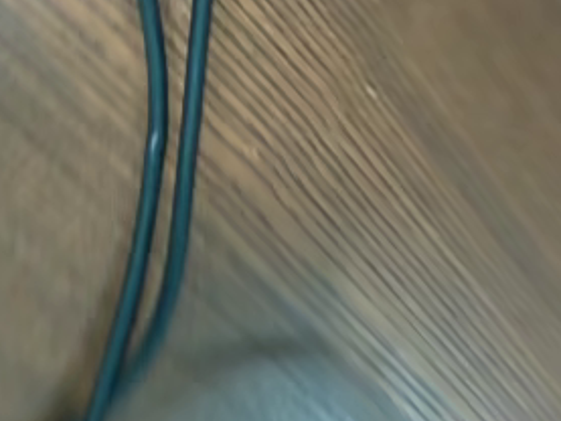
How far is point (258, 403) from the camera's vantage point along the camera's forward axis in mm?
166

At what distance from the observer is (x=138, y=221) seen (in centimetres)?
14.4

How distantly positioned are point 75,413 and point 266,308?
0.05 meters

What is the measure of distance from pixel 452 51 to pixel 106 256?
99 millimetres

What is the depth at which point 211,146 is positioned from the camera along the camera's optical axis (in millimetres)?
149

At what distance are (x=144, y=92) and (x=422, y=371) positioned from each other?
107 millimetres

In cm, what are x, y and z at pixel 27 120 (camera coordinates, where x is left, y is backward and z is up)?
(5.3, -13.2, 1.9)

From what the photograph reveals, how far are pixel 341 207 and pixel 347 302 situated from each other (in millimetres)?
25

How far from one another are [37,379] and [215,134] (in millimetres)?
69

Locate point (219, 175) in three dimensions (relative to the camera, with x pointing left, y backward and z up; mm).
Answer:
(14, -151, 8)

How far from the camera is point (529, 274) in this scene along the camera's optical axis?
7.61 inches

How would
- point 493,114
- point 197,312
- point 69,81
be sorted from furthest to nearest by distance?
point 493,114 → point 197,312 → point 69,81

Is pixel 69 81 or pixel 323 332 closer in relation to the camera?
pixel 69 81

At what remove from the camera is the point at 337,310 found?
0.558 ft

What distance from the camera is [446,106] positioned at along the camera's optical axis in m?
0.17

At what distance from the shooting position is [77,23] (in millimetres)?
133

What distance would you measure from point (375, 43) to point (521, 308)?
0.09 meters

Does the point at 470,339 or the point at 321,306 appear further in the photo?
the point at 470,339

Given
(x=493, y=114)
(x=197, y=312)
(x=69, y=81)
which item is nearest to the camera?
(x=69, y=81)

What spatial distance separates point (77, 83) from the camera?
13.5 centimetres

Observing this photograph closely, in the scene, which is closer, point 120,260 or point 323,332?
point 120,260

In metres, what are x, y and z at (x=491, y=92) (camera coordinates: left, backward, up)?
(-0.054, -0.177, 0.031)

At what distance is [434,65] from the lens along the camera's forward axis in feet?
0.56
